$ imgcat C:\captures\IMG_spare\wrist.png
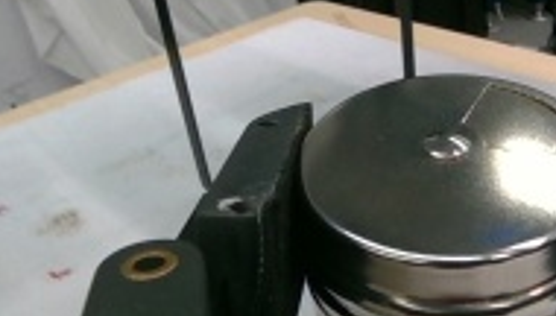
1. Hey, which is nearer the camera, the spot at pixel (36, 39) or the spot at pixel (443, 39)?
The spot at pixel (443, 39).
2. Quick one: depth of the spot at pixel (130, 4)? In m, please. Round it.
Approximately 1.9 m.
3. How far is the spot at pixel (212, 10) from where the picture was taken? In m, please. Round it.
Approximately 2.0 m.
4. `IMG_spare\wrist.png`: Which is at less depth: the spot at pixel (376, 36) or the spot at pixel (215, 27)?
The spot at pixel (376, 36).
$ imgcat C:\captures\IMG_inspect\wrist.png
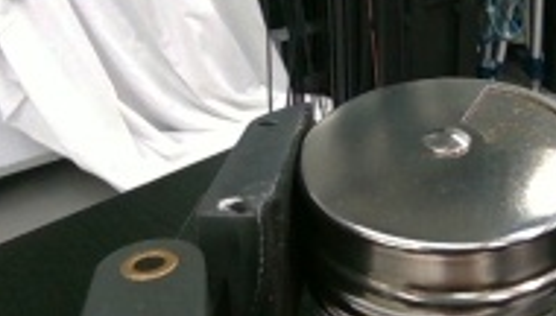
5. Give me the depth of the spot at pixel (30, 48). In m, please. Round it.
Approximately 1.7 m.
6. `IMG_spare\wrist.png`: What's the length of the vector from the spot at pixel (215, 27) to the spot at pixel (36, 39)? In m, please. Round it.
Approximately 0.5 m.
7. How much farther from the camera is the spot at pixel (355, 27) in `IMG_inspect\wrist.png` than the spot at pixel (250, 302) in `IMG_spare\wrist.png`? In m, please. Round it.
1.3 m.
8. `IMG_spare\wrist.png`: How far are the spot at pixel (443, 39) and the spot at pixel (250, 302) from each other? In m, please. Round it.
Approximately 0.6 m.
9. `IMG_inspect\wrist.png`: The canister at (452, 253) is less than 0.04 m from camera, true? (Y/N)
N.
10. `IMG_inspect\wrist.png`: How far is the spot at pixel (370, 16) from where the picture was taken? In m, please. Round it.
Approximately 1.4 m.
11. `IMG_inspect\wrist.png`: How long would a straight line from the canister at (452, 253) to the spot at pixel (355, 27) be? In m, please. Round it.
Approximately 1.3 m.
